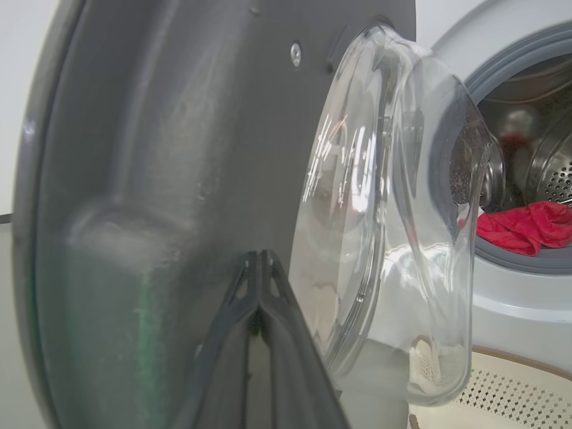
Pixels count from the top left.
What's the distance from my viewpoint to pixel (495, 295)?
47.7 centimetres
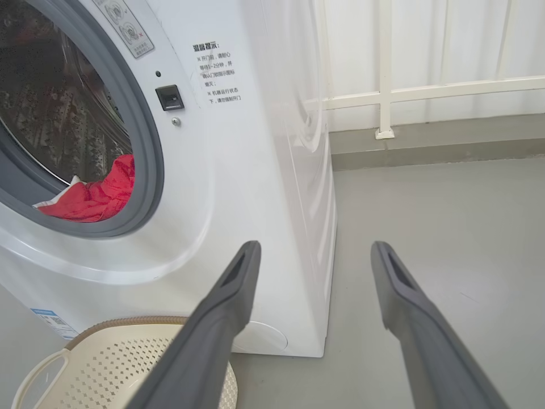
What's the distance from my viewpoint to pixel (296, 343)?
42.9 centimetres
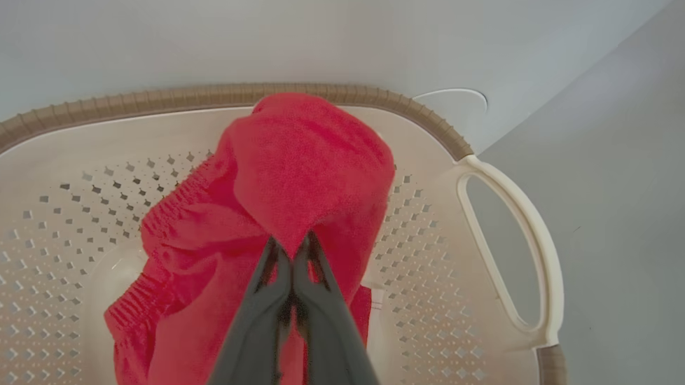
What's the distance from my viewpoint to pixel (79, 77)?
16.4 centimetres
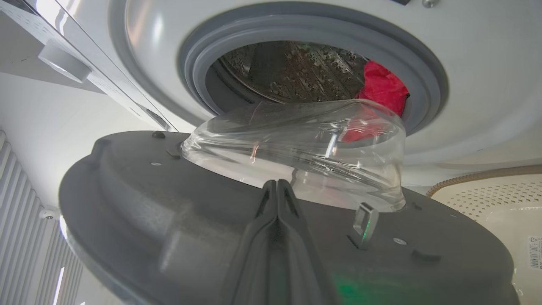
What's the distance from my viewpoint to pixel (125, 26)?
17.1 centimetres
